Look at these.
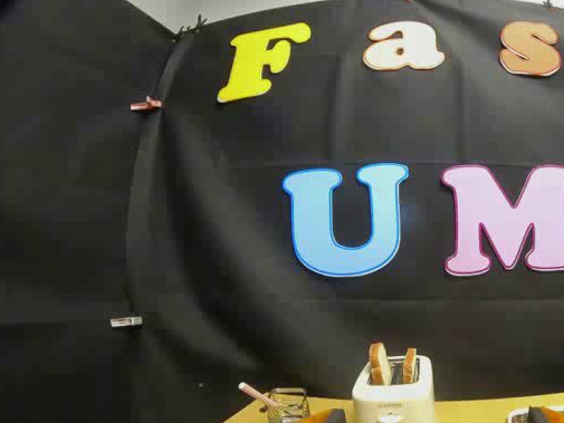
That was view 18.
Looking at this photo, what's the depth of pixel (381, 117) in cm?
90.1 centimeters or so.
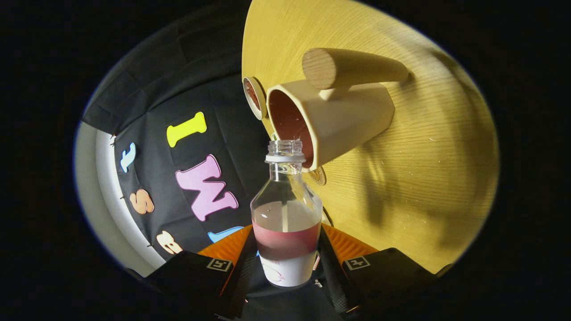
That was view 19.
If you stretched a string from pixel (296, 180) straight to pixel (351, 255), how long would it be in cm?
The distance is about 8.1 centimeters.
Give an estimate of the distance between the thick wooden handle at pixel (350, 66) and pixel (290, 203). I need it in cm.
My estimate is 10.9 centimeters.
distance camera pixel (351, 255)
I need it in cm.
Looks like 8.2 centimeters.
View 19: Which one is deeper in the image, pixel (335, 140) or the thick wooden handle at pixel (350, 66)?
Pixel (335, 140), I'd say.
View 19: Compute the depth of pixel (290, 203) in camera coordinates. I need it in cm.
About 10.5 centimeters.
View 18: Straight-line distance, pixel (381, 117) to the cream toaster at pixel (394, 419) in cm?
Roughly 78.7 centimeters.
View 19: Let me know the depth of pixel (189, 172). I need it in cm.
71.2 centimeters, roughly.
